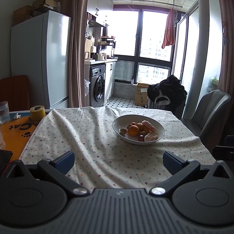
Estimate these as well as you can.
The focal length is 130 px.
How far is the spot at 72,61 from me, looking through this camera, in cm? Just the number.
125.4

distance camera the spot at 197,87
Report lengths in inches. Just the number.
50.2

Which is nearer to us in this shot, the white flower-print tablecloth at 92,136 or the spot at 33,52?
white flower-print tablecloth at 92,136

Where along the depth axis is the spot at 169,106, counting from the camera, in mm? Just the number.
1413

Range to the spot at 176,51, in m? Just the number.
2.333

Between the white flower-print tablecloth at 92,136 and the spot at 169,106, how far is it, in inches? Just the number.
45.3

